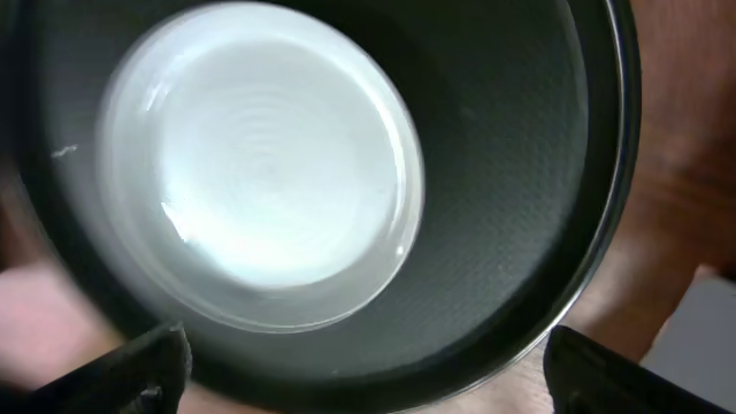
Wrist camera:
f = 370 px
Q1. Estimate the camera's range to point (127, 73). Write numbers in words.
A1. nine inches

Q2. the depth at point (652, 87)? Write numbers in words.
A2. seven inches

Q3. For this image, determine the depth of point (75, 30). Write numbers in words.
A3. nine inches

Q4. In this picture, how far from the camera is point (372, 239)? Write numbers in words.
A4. nine inches

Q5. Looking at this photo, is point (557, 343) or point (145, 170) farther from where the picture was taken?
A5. point (145, 170)

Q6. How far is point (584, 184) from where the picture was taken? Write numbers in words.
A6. eight inches

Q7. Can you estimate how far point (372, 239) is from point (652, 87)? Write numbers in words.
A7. seven inches

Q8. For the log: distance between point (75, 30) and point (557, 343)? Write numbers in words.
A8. eleven inches

